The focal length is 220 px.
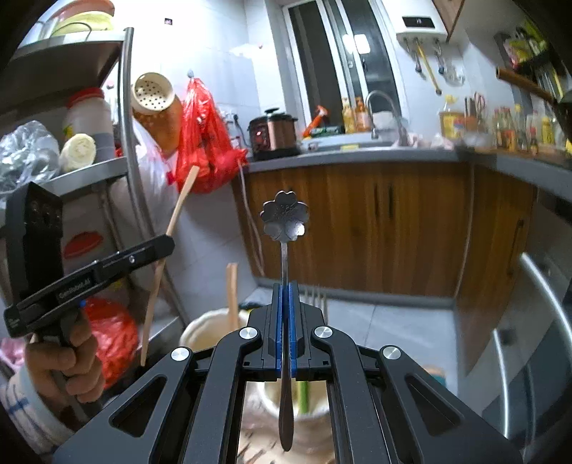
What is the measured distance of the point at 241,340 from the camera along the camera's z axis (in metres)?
0.073

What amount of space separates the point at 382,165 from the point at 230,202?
82.8cm

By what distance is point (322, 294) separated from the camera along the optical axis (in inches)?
48.07

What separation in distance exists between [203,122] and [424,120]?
1247 millimetres

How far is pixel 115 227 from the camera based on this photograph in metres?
0.628

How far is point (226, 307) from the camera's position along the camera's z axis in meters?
1.205

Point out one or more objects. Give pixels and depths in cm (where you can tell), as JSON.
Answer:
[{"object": "chopstick", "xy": [232, 293], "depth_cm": 22.0}, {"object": "steel shelf rack", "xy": [125, 143], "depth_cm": 37.1}, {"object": "fork", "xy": [316, 296]}, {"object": "metal spoon", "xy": [285, 218]}, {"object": "green-handled utensil", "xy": [303, 396]}]

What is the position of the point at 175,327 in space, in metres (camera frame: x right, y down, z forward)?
(-0.305, 0.251, 0.513)

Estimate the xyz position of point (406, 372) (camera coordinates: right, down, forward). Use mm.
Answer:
(38, 43, 52)

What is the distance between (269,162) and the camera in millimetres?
1024

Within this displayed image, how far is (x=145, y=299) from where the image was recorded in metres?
0.618

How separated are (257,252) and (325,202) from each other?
540mm

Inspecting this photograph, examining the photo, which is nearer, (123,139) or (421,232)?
(123,139)

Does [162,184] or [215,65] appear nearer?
[162,184]

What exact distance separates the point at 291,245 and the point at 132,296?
2.687 ft

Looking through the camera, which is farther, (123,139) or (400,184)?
(400,184)

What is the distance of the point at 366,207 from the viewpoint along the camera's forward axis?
910 millimetres

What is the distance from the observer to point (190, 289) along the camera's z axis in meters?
0.982
